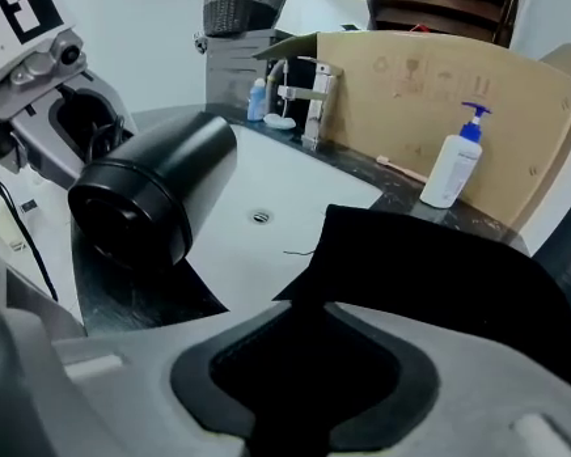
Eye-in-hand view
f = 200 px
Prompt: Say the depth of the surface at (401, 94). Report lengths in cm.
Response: From the viewpoint of this photo, the surface at (401, 94) is 27.4 cm away.

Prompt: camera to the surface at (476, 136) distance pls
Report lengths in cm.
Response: Measured from the camera, the surface at (476, 136) is 18.6 cm away.

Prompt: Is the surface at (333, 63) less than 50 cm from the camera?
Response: yep

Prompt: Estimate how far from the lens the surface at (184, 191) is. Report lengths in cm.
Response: The distance between the lens and the surface at (184, 191) is 11.3 cm.

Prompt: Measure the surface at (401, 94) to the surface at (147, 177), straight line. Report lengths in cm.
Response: Measured point to point, the surface at (401, 94) and the surface at (147, 177) are 39.7 cm apart.

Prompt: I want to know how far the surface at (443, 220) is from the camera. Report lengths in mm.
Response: The camera sees the surface at (443, 220) at a depth of 242 mm.

